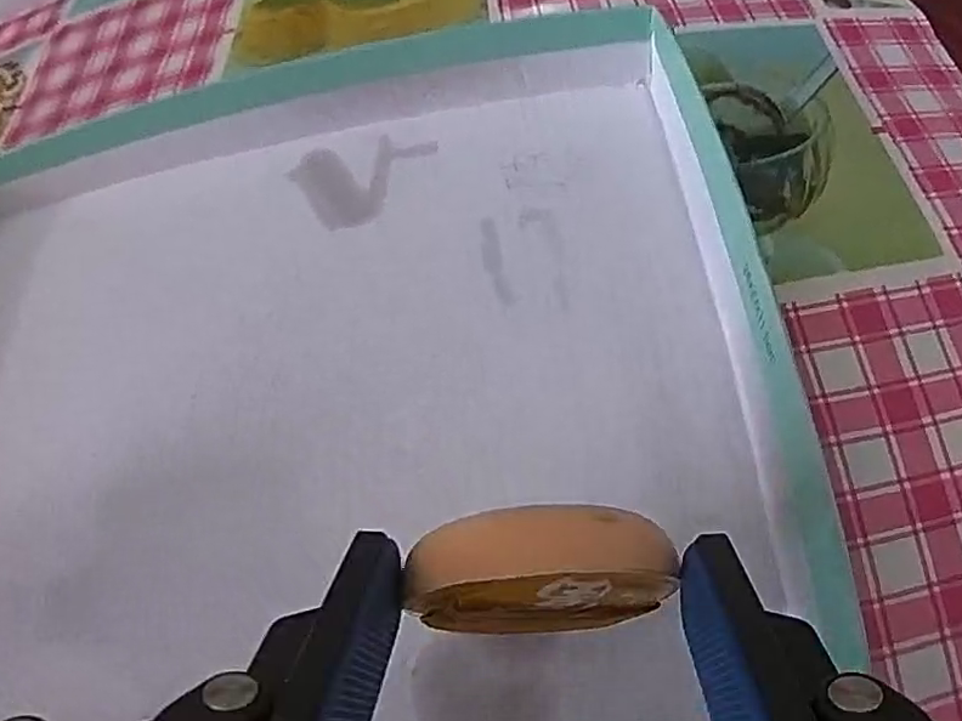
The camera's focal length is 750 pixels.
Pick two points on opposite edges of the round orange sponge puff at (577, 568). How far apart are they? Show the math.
Real size ~ 4.3 cm
Endpoints: (406, 575), (679, 564)
Size in the image = sqrt((679 - 406)**2 + (575 - 564)**2) = 273 px
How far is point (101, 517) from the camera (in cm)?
17.7
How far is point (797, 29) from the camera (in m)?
0.247
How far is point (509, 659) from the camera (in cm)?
15.0
